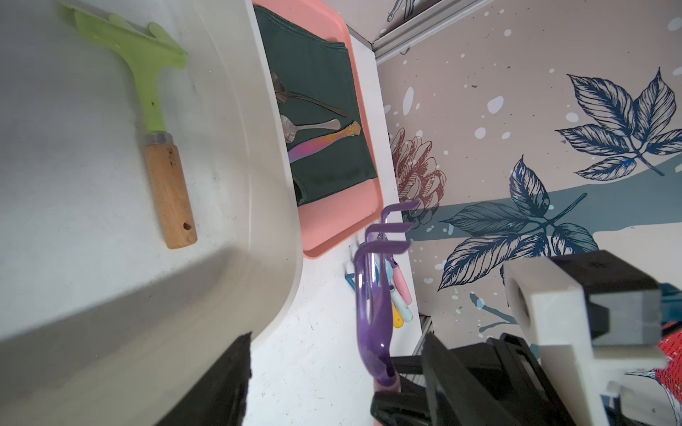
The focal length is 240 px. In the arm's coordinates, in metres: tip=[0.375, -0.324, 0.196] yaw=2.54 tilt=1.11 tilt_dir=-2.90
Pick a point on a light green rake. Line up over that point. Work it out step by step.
Light green rake: pixel (161, 148)
Spot straight below the gripper: (166, 309)
Offset right in the image ≈ -0.032 m
Offset up in the image ≈ 0.115 m
Image right, in the arm's axes = (cos(yaw), sin(yaw)) = (cos(2.54), sin(2.54)) = (-0.824, 0.566)
Image up, in the arm's axes = (-sin(yaw), cos(yaw)) = (-0.566, -0.824)
Move = offset right × image right + offset up × image up = -0.032 × (-0.824, 0.566) + 0.115 × (-0.566, -0.824) = (-0.039, -0.113) m
Target = tip + move = (0.375, -0.324) + (-0.039, -0.113) = (0.336, -0.437) m
Length of the move = √((-0.039)² + (-0.113)²) = 0.120 m
Already lined up (within 0.02 m)? 0.120 ≥ 0.02, so no
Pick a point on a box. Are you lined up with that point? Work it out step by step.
Box: pixel (258, 184)
Spot straight below the gripper: (166, 309)
Offset right in the image ≈ 0.045 m
Offset up in the image ≈ 0.105 m
Image right, in the arm's axes = (cos(yaw), sin(yaw)) = (cos(2.54), sin(2.54)) = (-0.824, 0.566)
Image up, in the arm's axes = (-sin(yaw), cos(yaw)) = (-0.566, -0.824)
Move = offset right × image right + offset up × image up = 0.045 × (-0.824, 0.566) + 0.105 × (-0.566, -0.824) = (-0.097, -0.061) m
Target = tip + move = (0.375, -0.324) + (-0.097, -0.061) = (0.278, -0.385) m
Length of the move = √((-0.097)² + (-0.061)²) = 0.115 m
Lined up (within 0.02 m)? 0.115 ≥ 0.02, so no
